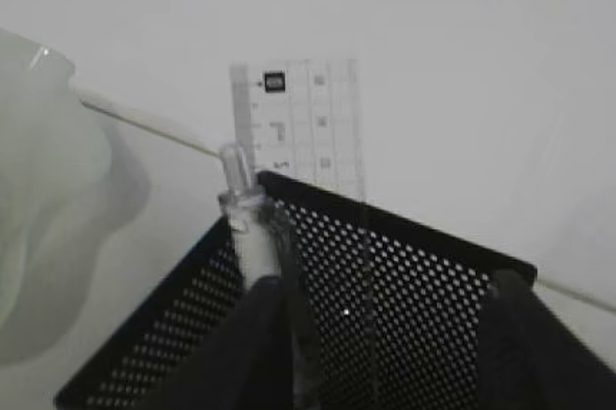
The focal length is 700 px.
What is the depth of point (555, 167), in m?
0.346
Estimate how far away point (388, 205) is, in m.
0.323
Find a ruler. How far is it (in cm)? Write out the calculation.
Position in the image: (295, 108)
Edge pixels: (293, 62), (300, 179)
Size in pixels = sqrt((300 - 293)**2 + (179 - 62)**2) = 117 px
Physical size ~ 2.8 cm
Depth = focal length * physical size / size in pixels = 700 * 2.8 / 117 = 16.8 cm
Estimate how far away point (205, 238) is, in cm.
15.7
